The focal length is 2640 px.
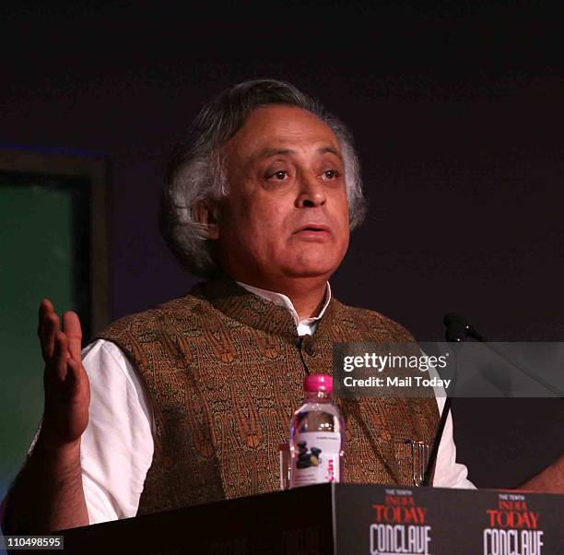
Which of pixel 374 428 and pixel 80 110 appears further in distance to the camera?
pixel 80 110

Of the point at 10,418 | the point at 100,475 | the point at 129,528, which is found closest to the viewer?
the point at 129,528

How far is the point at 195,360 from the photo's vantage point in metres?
4.85

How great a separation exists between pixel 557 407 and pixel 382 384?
5.61 feet

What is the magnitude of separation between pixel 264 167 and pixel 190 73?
176 centimetres

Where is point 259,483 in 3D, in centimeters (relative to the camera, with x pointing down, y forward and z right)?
(35, 454, -4)

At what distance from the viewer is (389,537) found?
304cm

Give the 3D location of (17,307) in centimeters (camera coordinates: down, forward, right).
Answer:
(7, 645, -65)

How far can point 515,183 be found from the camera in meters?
7.05

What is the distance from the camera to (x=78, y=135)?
6520mm

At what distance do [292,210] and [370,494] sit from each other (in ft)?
6.60

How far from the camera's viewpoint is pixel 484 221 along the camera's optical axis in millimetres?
7004

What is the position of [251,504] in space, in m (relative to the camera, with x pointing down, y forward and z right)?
(0.28, 3.21, -0.04)

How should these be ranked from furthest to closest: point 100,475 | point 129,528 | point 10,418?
point 10,418
point 100,475
point 129,528

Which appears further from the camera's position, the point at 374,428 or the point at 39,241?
the point at 39,241

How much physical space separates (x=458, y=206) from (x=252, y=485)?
2603 millimetres

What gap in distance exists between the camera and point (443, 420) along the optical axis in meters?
4.74

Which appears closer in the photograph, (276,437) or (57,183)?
(276,437)

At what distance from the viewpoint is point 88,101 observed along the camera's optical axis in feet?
21.6

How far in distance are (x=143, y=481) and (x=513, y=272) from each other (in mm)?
2459

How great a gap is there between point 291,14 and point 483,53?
54 cm

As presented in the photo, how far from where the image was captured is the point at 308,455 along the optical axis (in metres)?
3.42

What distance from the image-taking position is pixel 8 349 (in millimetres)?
6379
